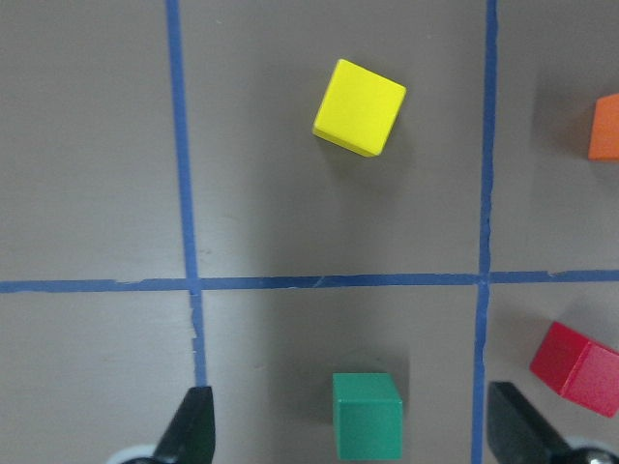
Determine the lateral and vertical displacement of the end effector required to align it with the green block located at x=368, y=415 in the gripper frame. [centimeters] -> To center the green block located at x=368, y=415 on the tool axis, the gripper moves 2.9 centimeters to the right and 9.8 centimeters down.
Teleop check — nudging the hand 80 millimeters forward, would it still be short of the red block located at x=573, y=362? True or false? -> True.
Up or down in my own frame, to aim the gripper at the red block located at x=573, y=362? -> For pointing at the red block located at x=573, y=362, the required vertical shift in the gripper's own frame is down.
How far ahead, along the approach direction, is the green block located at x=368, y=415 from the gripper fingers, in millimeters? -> The green block located at x=368, y=415 is 167 millimeters ahead.
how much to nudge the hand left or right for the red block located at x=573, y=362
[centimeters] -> Should be 18.8 centimeters to the right.
